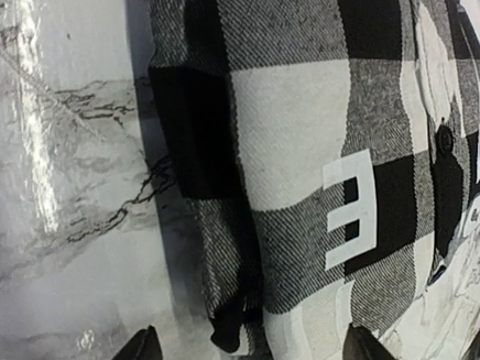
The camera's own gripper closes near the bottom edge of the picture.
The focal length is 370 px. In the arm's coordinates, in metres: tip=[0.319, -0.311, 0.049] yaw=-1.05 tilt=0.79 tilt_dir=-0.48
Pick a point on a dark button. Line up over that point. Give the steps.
Dark button: at (446, 141)
Spot straight below the gripper: (219, 328)
Gap right in the image ≈ 0.097 m
Gap up in the image ≈ 0.055 m
Image right, in the arm's axes = (cos(yaw), sin(yaw)) = (cos(-1.05), sin(-1.05)) = (0.498, -0.867)
Image up, in the arm's axes = (-sin(yaw), cos(yaw)) = (0.867, 0.498)
Move = gap right × image right + gap up × image up = 0.097 × (0.498, -0.867) + 0.055 × (0.867, 0.498) = (0.096, -0.057) m
Target = tip + move = (0.319, -0.311) + (0.096, -0.057) = (0.415, -0.368) m
Length of the move = √(0.096² + (-0.057)²) = 0.112 m
Lined up before moving (within 0.02 m)? 0.112 ≥ 0.02, so no
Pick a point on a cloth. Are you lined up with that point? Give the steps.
Cloth: at (322, 80)
Spot straight below the gripper: (219, 328)
Gap right in the image ≈ 0.022 m
Gap up in the image ≈ 0.073 m
Image right, in the arm's axes = (cos(yaw), sin(yaw)) = (cos(-1.05), sin(-1.05)) = (0.498, -0.867)
Image up, in the arm's axes = (-sin(yaw), cos(yaw)) = (0.867, 0.498)
Move = gap right × image right + gap up × image up = 0.022 × (0.498, -0.867) + 0.073 × (0.867, 0.498) = (0.074, 0.017) m
Target = tip + move = (0.319, -0.311) + (0.074, 0.017) = (0.393, -0.294) m
Length of the move = √(0.074² + 0.017²) = 0.076 m
Lined up (within 0.02 m)? 0.076 ≥ 0.02, so no
